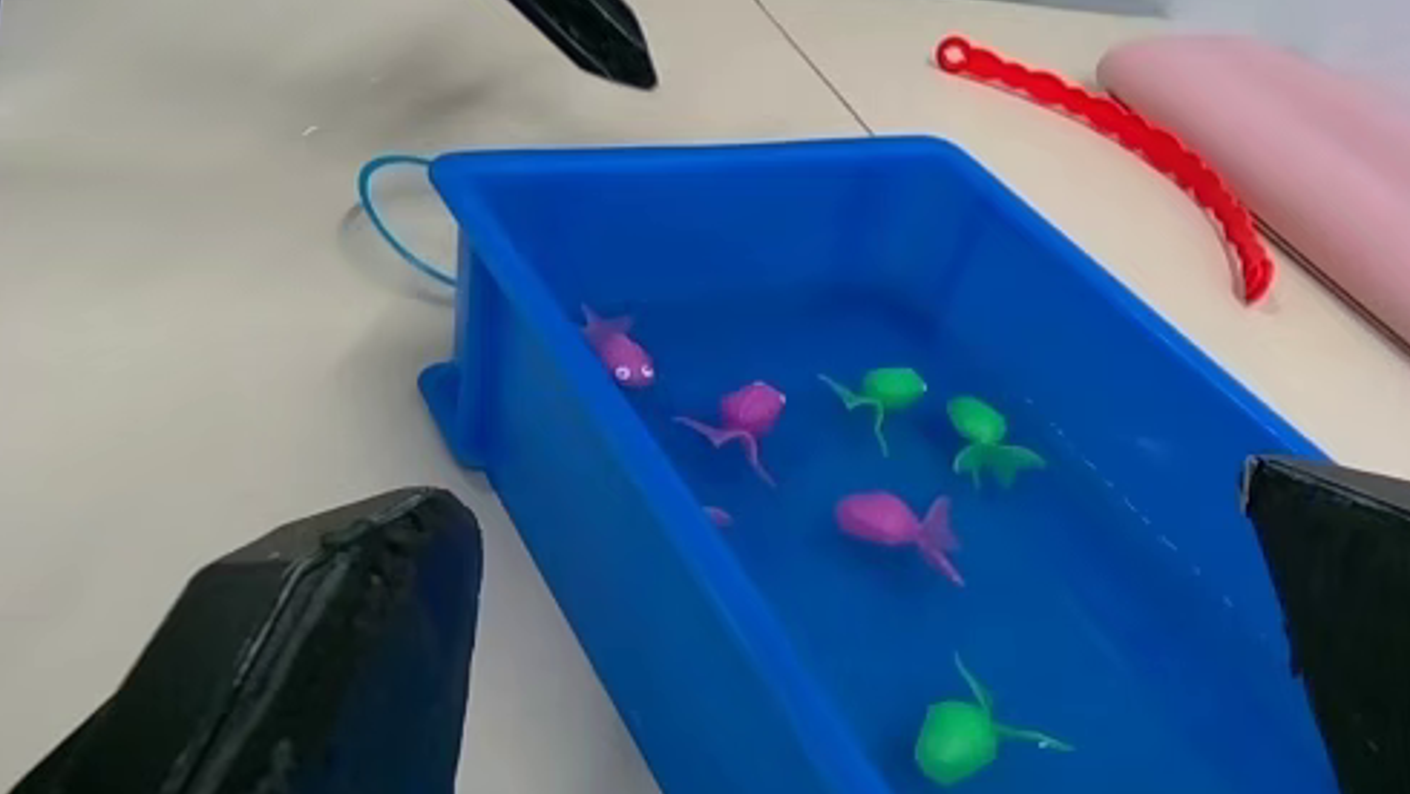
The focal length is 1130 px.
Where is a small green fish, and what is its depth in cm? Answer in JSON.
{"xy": [979, 424], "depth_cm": 35.6}
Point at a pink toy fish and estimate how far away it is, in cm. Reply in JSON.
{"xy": [879, 516], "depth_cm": 32.0}
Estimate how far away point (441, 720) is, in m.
0.085
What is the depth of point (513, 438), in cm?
28.6
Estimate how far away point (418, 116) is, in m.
0.461
